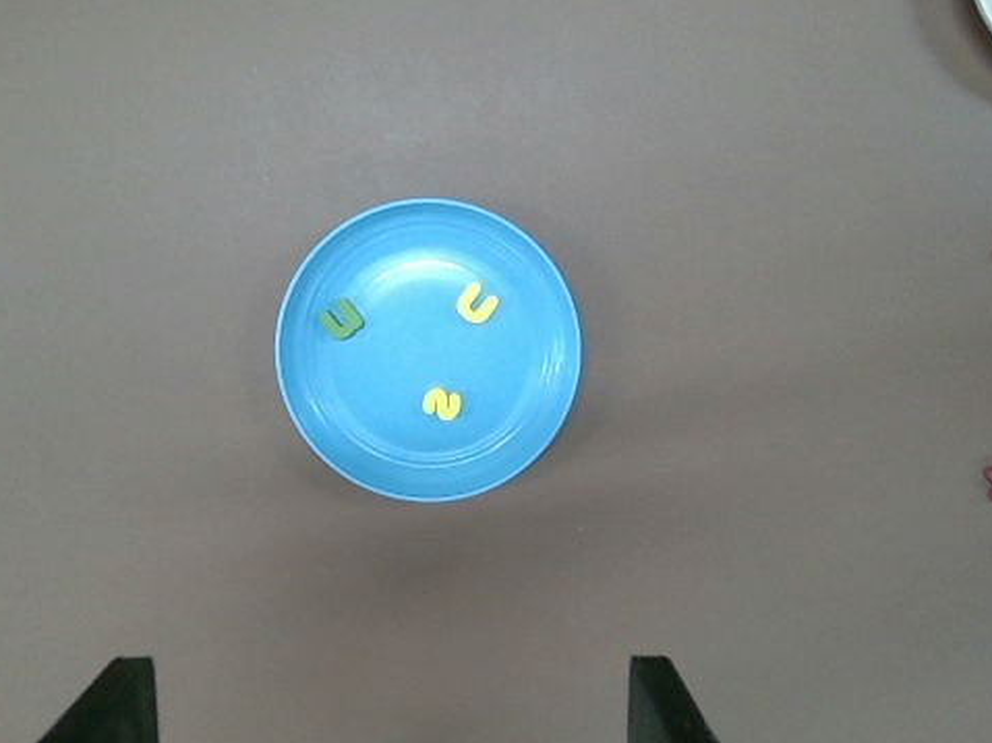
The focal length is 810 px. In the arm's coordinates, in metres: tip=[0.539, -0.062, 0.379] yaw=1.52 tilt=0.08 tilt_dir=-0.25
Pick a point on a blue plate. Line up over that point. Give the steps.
Blue plate: at (423, 383)
Going straight down, the gripper lands at: (439, 369)
Error right in the picture ≈ -0.011 m
Error up in the picture ≈ -0.010 m
Picture right, in the arm's axes = (cos(yaw), sin(yaw)) = (cos(1.52), sin(1.52)) = (0.051, 0.999)
Picture up, in the arm's axes = (-sin(yaw), cos(yaw)) = (-0.999, 0.051)
Move = error right × picture right + error up × picture up = -0.011 × (0.051, 0.999) + (-0.010) × (-0.999, 0.051) = (0.009, -0.011) m
Target = tip + move = (0.539, -0.062) + (0.009, -0.011) = (0.548, -0.073) m
Distance to move = √(0.009² + (-0.011)²) = 0.014 m
Already lined up (within 0.02 m)? 0.014 < 0.02, so yes
